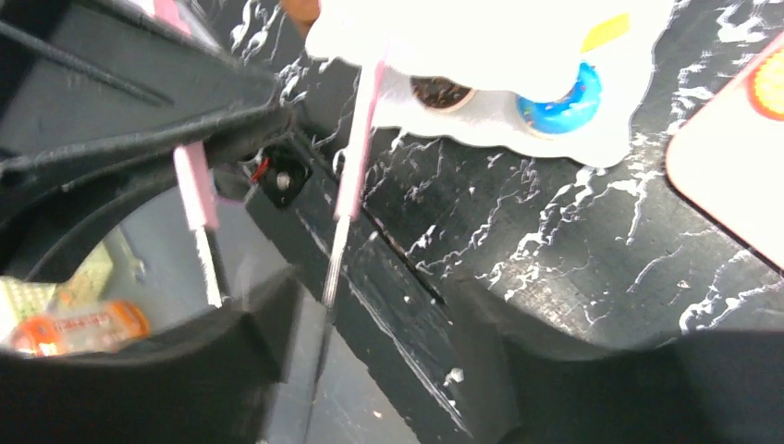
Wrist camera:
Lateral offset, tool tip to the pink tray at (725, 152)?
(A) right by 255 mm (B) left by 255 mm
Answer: A
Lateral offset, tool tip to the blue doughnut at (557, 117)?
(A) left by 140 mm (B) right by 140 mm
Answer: B
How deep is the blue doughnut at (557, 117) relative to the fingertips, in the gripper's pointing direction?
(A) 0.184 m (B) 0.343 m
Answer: A
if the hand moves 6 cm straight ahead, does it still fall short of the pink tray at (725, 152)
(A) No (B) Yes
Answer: B
